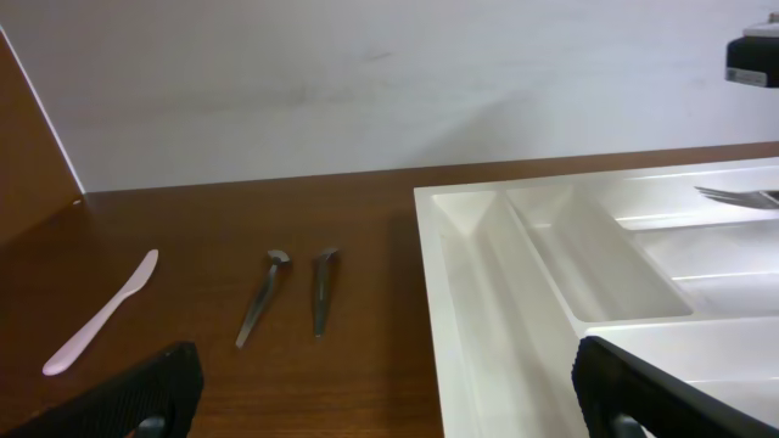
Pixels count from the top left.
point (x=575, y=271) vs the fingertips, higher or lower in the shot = higher
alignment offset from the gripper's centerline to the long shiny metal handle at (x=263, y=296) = left 12.4 centimetres, then down 16.2 centimetres
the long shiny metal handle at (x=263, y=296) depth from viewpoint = 38.3 centimetres
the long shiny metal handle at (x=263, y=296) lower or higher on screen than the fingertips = higher
